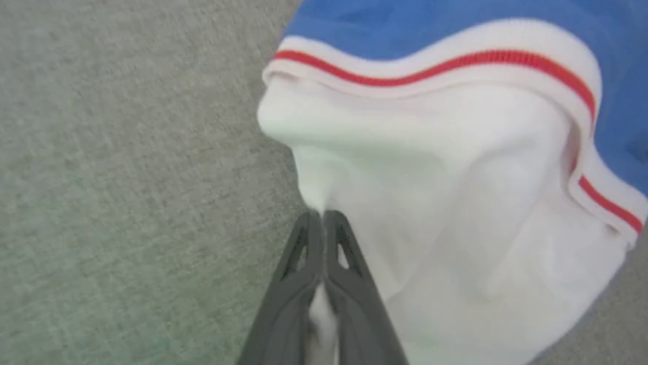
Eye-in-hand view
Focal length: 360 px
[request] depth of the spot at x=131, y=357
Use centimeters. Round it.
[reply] 10 cm
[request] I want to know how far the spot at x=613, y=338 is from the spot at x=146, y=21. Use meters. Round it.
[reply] 0.20 m
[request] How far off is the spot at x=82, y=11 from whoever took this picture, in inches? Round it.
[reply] 4 in
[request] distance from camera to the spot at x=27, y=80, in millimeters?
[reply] 105 mm
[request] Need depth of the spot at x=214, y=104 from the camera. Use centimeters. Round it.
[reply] 11 cm
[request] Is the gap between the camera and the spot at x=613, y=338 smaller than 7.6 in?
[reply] Yep
